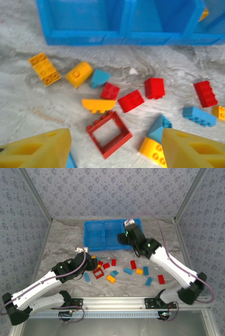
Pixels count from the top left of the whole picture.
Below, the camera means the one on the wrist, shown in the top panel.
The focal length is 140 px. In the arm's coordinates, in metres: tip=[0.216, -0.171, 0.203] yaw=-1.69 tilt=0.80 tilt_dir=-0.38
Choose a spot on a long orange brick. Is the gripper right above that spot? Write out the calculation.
Long orange brick: pixel (44, 68)
Going straight down, the gripper lands at: (91, 132)
Offset right in the picture ≈ -0.097 m
Offset up in the picture ≈ 0.114 m
Picture right, in the arm's axes = (cos(yaw), sin(yaw)) = (cos(-1.69), sin(-1.69)) = (-0.119, -0.993)
Picture up, in the arm's axes = (-sin(yaw), cos(yaw)) = (0.993, -0.119)
Move = offset right · picture right + offset up · picture up = -0.097 · (-0.119, -0.993) + 0.114 · (0.993, -0.119) = (0.125, 0.083) m
New position = tip + move = (0.216, -0.171) + (0.125, 0.083) = (0.341, -0.088) m
Distance to move = √(0.125² + 0.083²) = 0.150 m
Lined up (within 0.02 m)? 0.150 ≥ 0.02, so no
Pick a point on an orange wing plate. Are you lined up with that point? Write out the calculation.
Orange wing plate: pixel (98, 105)
Going straight down, the gripper lands at: (91, 132)
Offset right in the picture ≈ 0.008 m
Offset up in the picture ≈ 0.047 m
Picture right, in the arm's axes = (cos(yaw), sin(yaw)) = (cos(-1.69), sin(-1.69)) = (-0.119, -0.993)
Picture up, in the arm's axes = (-sin(yaw), cos(yaw)) = (0.993, -0.119)
Move = offset right · picture right + offset up · picture up = 0.008 · (-0.119, -0.993) + 0.047 · (0.993, -0.119) = (0.046, -0.014) m
New position = tip + move = (0.216, -0.171) + (0.046, -0.014) = (0.262, -0.185) m
Distance to move = √(0.046² + (-0.014)²) = 0.048 m
Lined up (within 0.02 m)? 0.048 ≥ 0.02, so no
